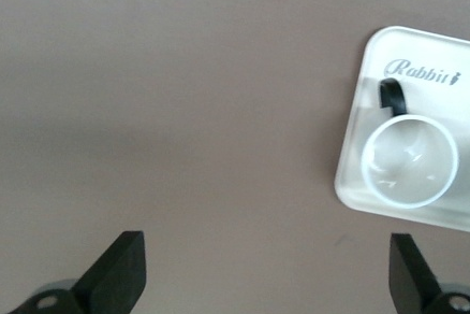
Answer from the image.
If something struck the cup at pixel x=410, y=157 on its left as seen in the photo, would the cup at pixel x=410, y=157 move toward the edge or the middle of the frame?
the edge
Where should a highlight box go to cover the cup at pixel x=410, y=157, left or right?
right
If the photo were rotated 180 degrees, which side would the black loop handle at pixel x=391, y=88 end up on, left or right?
left
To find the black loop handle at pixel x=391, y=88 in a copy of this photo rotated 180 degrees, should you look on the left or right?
left
